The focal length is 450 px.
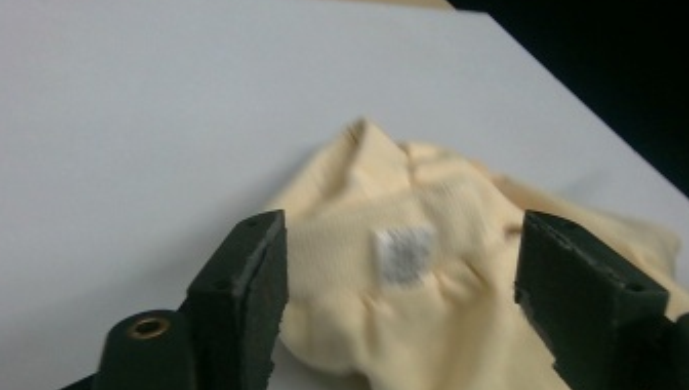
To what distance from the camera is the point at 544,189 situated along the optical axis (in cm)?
34.8

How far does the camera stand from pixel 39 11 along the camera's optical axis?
0.242 metres

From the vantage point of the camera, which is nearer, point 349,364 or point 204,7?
point 349,364

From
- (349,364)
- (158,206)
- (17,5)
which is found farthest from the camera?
(17,5)

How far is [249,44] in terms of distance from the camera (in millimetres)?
306

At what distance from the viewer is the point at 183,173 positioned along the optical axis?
212mm

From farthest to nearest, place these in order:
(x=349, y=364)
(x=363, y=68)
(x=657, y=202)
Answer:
1. (x=657, y=202)
2. (x=363, y=68)
3. (x=349, y=364)

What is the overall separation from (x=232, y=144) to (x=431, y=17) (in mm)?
339

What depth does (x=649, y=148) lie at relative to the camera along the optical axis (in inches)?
24.45

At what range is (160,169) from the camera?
207mm

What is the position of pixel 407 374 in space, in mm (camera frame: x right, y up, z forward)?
(25, -72, 174)

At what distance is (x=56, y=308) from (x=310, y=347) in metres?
0.089

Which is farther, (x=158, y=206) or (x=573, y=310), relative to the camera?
(x=158, y=206)

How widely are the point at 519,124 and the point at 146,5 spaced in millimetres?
315

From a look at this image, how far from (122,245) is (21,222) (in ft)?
0.111

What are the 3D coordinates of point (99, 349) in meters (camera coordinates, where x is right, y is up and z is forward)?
(-0.082, -0.052, 0.149)

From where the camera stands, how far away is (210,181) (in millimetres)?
214

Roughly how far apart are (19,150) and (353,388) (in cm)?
16.6

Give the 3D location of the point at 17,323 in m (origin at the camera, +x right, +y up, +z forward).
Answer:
(-0.105, -0.041, 0.145)

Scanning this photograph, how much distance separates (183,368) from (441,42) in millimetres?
454

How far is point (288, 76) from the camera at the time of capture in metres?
0.301

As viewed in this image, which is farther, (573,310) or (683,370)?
(573,310)

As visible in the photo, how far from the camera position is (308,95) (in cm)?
29.7
